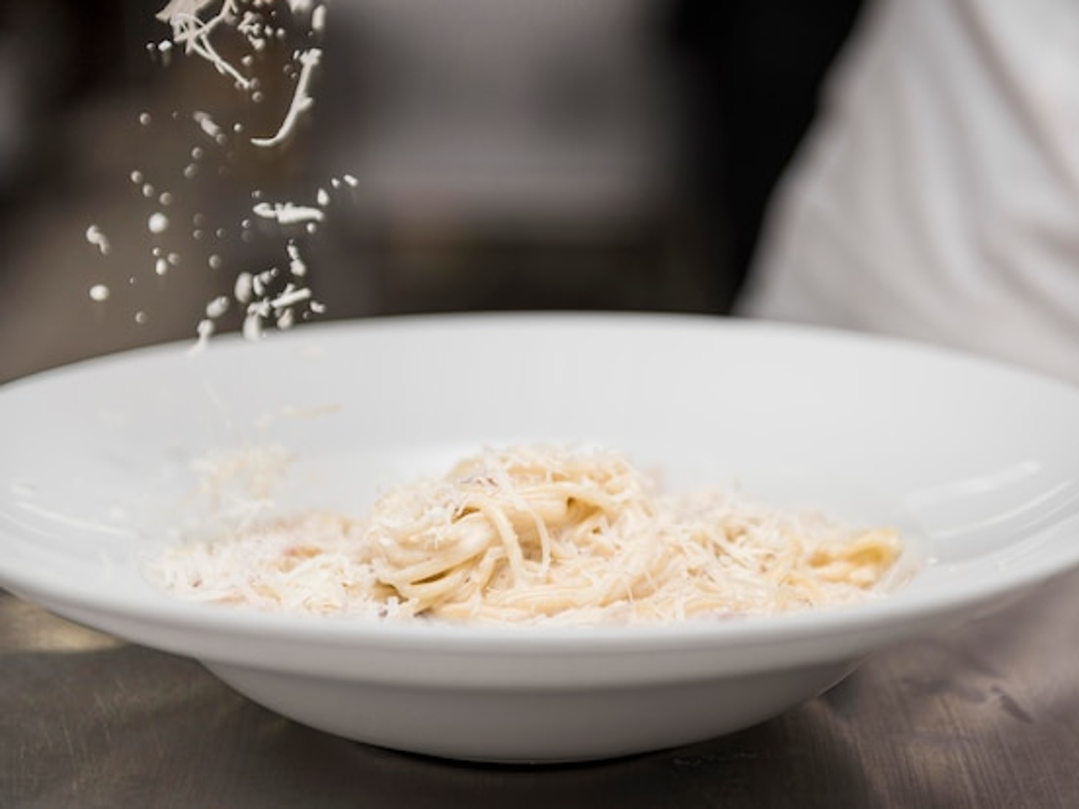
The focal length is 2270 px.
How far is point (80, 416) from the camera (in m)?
0.582
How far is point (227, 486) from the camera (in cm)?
57.8
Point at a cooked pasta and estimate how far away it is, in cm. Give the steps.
Position in the image: (543, 552)
Endpoints: (162, 558), (900, 546)
Apparent size = √((900 − 162)² + (558 − 546)²) = 738 px
Real size ≈ 17.0 cm
Distance from the camera = focal length × real size ÷ apparent size = 2270 × 17.0 ÷ 738 = 52.3 cm
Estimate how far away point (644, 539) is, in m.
0.521
